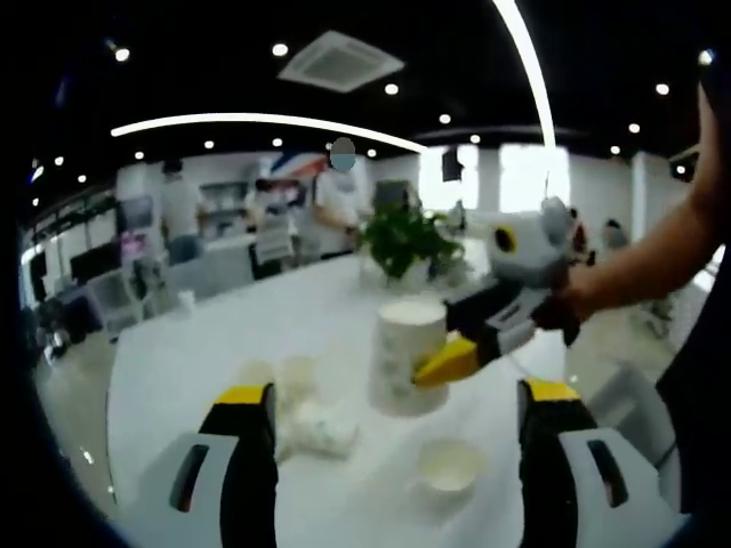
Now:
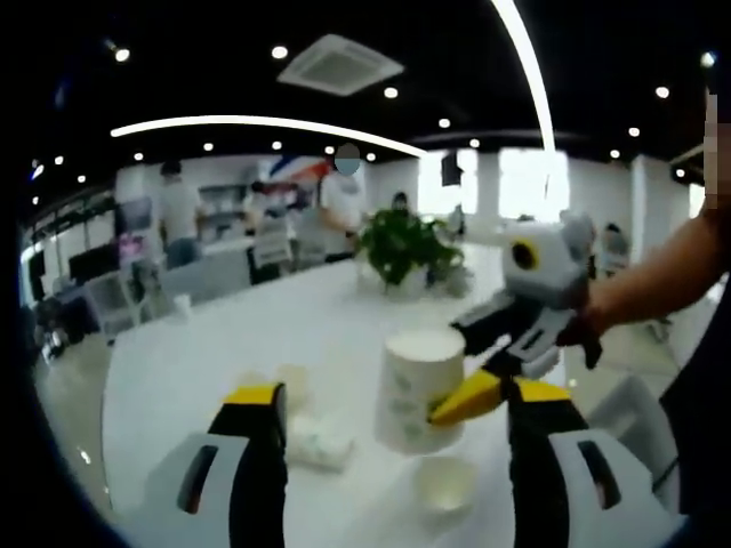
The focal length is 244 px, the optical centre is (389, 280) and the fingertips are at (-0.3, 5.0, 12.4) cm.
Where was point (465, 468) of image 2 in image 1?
[470, 451]
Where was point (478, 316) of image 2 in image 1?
[464, 295]
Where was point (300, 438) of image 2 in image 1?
[308, 426]
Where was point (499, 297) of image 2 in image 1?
[486, 279]
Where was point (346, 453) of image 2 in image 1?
[352, 440]
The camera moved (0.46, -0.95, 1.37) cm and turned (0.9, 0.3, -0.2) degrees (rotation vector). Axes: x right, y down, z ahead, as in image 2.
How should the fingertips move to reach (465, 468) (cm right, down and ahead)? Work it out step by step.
Same point in image 1: (470, 451)
Lens distortion: too large to triangulate
Depth by eye ≈ 19.0 cm
Right of the camera ≈ 7.9 cm
Down from the camera ≈ 19.7 cm
Offset = (right, down, depth) − fingertips = (7.9, 19.7, 19.0) − (-0.3, 5.0, 12.4) = (8.2, 14.7, 6.6) cm
Between the fingers? no
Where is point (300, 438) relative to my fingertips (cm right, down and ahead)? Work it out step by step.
Same point in image 1: (308, 426)
Lens distortion: too large to triangulate
Depth by eye ≈ 25.4 cm
Right of the camera ≈ -11.6 cm
Down from the camera ≈ 20.7 cm
Offset = (right, down, depth) − fingertips = (-11.6, 20.7, 25.4) − (-0.3, 5.0, 12.4) = (-11.3, 15.7, 13.0) cm
Between the fingers? no
